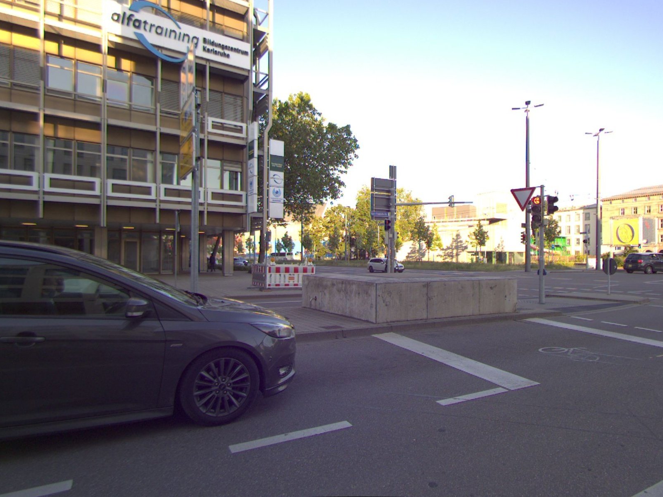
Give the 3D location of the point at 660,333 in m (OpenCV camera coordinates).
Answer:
(6.11, 1.51, 7.14)

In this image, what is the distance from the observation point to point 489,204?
75154 millimetres

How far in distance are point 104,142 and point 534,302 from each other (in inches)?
883

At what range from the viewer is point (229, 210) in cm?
2594

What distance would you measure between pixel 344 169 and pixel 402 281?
1104 inches

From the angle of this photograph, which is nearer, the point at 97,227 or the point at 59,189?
the point at 59,189

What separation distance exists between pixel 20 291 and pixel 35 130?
22.0 metres

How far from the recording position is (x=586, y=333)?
7.06m

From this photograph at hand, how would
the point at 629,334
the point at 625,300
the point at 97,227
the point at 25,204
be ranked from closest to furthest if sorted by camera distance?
1. the point at 629,334
2. the point at 625,300
3. the point at 25,204
4. the point at 97,227

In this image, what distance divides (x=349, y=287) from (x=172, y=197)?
61.8 ft

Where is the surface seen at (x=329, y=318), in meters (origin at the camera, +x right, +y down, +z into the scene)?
(-0.02, 1.33, 8.03)

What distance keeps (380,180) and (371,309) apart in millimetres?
21185

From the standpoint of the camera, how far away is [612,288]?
15.7 metres

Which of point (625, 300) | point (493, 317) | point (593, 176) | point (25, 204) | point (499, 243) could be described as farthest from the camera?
point (499, 243)

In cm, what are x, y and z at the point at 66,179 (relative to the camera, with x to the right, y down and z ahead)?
(-1343, -334, 2184)

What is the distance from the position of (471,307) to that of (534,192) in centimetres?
568

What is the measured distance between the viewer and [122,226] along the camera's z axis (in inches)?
1154

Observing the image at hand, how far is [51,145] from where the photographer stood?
21732mm

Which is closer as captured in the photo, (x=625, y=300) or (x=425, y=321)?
(x=425, y=321)

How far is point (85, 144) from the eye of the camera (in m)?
23.7

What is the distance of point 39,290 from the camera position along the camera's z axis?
400cm

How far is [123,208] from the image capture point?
23.1 metres
